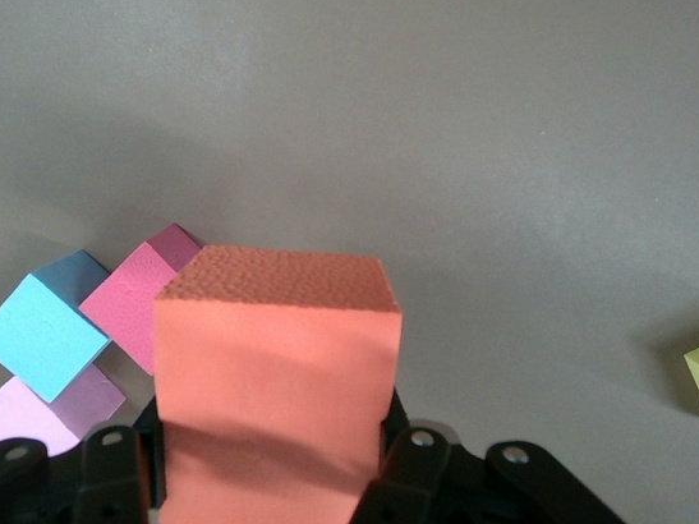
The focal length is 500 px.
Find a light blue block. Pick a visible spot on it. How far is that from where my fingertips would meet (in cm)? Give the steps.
Where the fingertips would meet: pixel (279, 409), depth ≈ 16.4 cm
Light blue block: pixel (38, 335), depth ≈ 29.2 cm
Ahead = object depth - fingertip depth = 29.2 - 16.4 = 12.8 cm
Right of the fingertips ≈ -15.1 cm
Down from the fingertips ≈ 0.5 cm
Total distance = √(ahead² + right² + down²) = √(12.8² + (-15.1)² + 0.5²) = 19.8 cm
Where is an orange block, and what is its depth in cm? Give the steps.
Position in the image: (276, 341)
Opposite edges: (156, 384), (394, 384)
Size in pixels = 394 - 156 = 238 px
Real size ≈ 5.8 cm
Distance from the camera = focal length × real size / size in pixels = 500 × 5.8 / 238 = 12.2 cm
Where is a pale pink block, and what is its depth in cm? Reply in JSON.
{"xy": [13, 414], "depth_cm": 30.5}
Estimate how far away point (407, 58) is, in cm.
31.4
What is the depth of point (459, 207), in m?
0.333
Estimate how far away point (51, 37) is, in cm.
31.5
